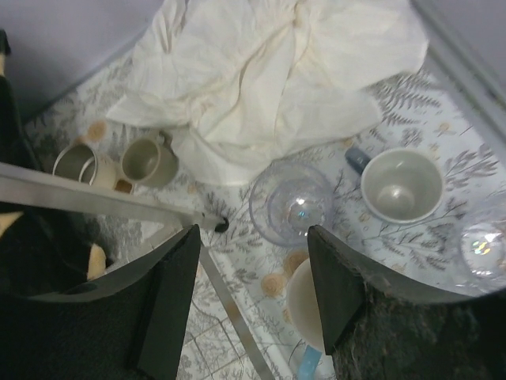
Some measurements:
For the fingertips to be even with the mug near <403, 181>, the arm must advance 13 cm.
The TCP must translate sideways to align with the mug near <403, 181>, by 15 cm right.
